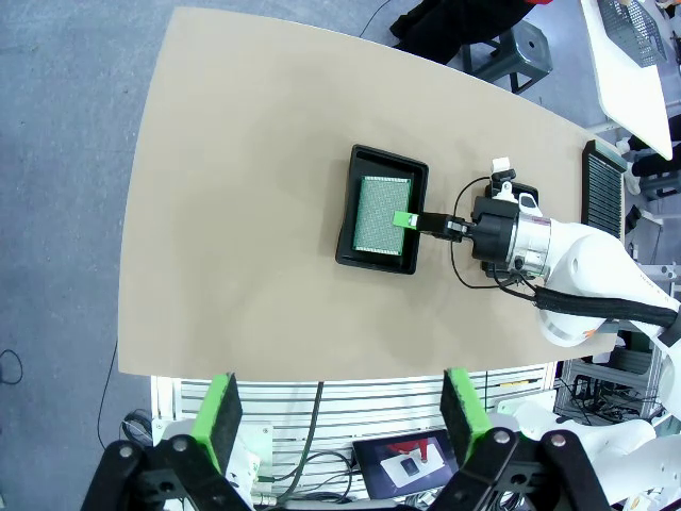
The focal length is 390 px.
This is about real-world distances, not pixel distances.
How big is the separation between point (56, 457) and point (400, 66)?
1.83 metres

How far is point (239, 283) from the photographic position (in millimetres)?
554

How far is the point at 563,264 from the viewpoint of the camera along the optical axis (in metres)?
0.45

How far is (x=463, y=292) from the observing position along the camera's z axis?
2.268 ft

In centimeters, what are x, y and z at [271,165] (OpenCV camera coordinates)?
(-10.5, -14.5, 56.5)

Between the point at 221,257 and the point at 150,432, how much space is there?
113.0 cm

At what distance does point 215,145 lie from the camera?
534 mm

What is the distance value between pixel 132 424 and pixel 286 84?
1357 millimetres

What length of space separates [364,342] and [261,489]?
0.38 meters

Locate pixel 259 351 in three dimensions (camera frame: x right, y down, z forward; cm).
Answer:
(-12.5, 13.8, 56.5)

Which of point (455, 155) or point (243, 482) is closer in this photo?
point (243, 482)

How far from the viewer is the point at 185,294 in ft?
1.73

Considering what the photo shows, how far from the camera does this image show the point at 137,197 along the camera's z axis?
1.632ft

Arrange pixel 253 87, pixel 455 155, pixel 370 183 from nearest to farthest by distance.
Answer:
1. pixel 253 87
2. pixel 370 183
3. pixel 455 155

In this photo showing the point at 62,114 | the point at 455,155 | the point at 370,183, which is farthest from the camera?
the point at 62,114

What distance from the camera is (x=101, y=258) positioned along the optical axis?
1222mm

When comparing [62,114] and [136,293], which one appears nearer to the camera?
[136,293]

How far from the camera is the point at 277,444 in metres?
0.71

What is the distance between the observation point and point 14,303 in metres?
1.09

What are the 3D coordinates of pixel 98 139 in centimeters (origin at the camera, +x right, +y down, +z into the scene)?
(-91.8, -45.7, 119.8)

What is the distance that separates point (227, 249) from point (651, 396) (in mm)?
1964

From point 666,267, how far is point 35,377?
2.78 meters

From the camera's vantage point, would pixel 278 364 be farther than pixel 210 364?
Yes
